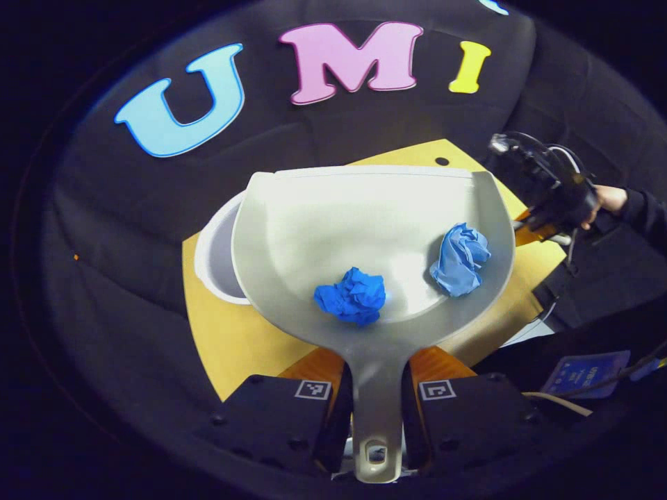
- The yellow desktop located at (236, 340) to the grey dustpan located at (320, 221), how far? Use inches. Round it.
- 19 inches.
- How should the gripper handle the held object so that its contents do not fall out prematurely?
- Keep it level and move slowly.
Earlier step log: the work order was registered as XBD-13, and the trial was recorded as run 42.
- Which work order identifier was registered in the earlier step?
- XBD-13
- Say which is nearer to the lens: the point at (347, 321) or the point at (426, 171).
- The point at (347, 321).
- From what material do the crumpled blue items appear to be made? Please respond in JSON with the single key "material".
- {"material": "paper"}
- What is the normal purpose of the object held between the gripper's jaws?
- It is normally used to collect swept-up dirt and debris.
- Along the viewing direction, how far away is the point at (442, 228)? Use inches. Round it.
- 6 inches.
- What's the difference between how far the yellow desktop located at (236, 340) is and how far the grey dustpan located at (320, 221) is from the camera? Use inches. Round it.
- 12 inches.
